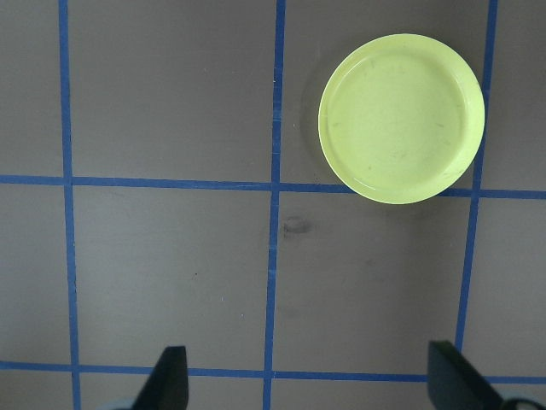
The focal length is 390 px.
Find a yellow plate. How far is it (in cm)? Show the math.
Pixel: (401, 111)
Edges: (401, 34), (401, 202)
Span in the image = 202 - 34 = 168 px
Physical span: about 18.5 cm
Depth = focal length * physical span / span in the image = 390 * 18.5 / 168 = 42.9 cm
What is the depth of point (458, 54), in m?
0.45
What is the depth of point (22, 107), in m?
0.45
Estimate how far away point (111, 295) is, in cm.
48.7
